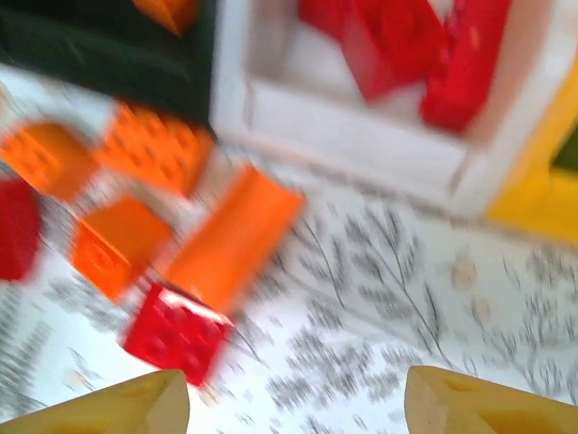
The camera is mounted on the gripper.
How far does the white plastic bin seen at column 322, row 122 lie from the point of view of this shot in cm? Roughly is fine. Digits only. 17
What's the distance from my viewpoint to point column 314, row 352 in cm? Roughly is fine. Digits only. 19
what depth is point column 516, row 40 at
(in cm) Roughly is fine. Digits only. 16
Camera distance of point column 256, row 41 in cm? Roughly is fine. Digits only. 17
